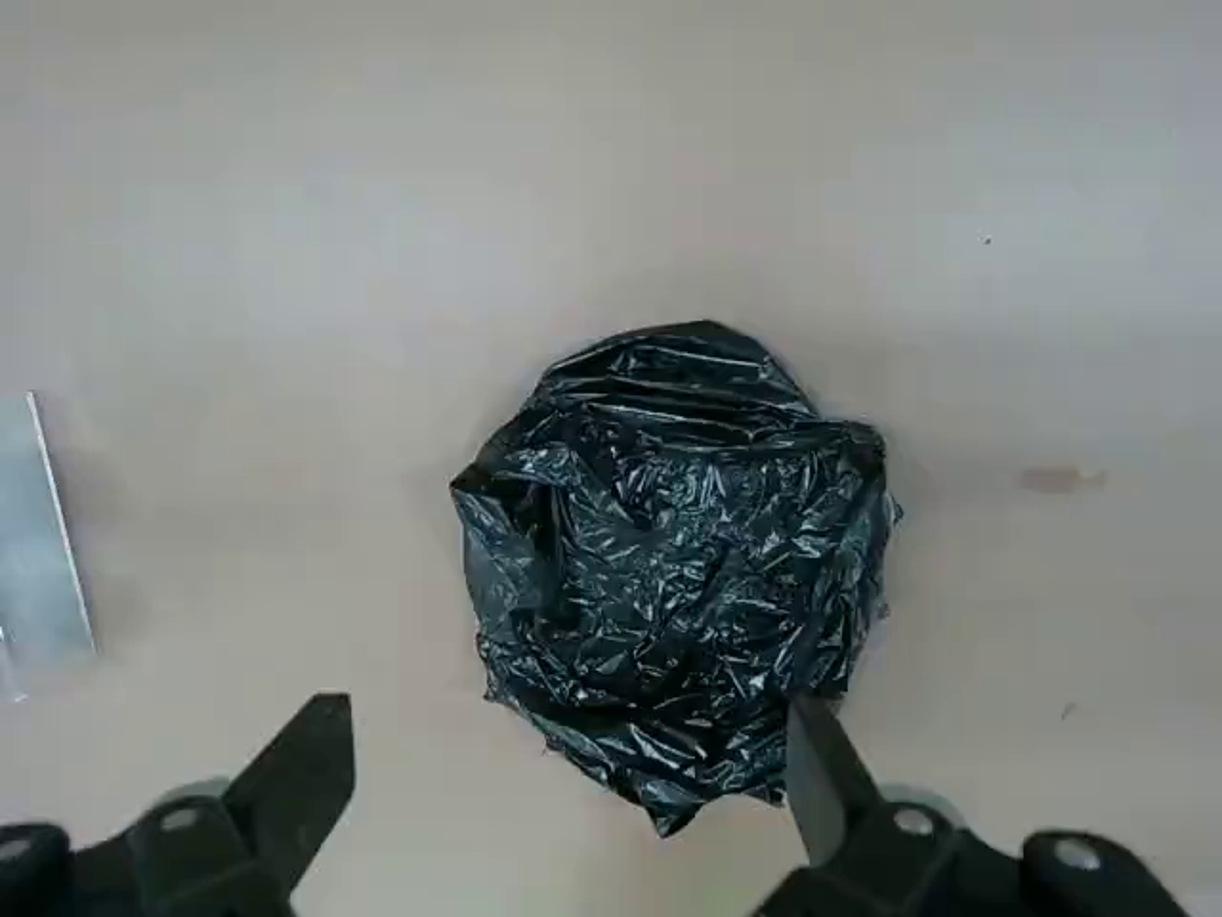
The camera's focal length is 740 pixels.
Prompt: The black bag less wide than 70 centimetres?
Response: Yes.

Prompt: Quick one: depth of the black bag?
Response: 59.9 centimetres.

